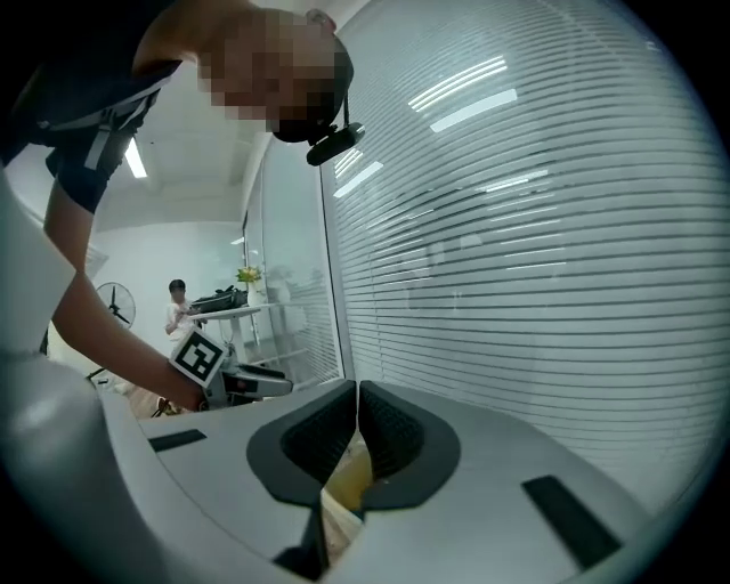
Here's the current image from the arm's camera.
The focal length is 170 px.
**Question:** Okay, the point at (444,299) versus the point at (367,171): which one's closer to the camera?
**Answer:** the point at (444,299)

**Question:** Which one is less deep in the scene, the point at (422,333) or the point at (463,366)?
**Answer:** the point at (463,366)

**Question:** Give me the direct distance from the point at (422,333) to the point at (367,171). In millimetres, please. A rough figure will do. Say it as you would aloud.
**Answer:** four hundred forty-two millimetres

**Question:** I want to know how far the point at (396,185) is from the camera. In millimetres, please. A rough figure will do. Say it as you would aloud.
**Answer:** three hundred sixty-two millimetres

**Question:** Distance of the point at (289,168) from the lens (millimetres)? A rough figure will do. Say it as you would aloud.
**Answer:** seven hundred seventy-six millimetres

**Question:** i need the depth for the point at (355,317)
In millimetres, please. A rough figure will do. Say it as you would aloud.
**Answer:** five hundred thirty-nine millimetres

